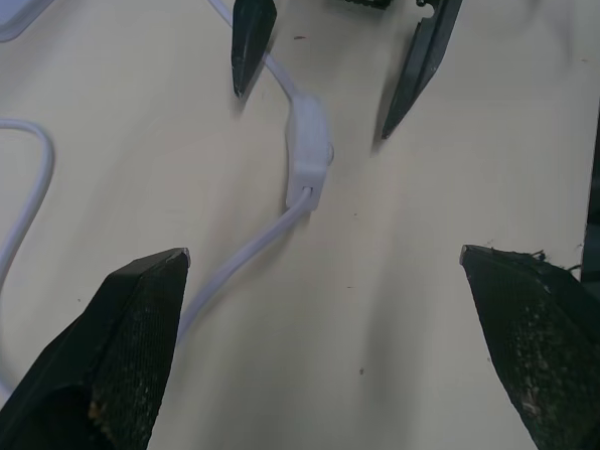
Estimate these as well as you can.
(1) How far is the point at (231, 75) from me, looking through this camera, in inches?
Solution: About 8.5 in
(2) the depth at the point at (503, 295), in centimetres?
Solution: About 8.4 cm
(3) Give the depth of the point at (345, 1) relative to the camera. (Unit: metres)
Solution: About 0.237 m
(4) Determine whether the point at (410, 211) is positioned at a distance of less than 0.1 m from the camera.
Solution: Nope
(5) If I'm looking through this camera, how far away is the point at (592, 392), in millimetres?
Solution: About 60 mm
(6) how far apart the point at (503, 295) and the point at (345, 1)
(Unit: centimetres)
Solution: About 21.4 cm
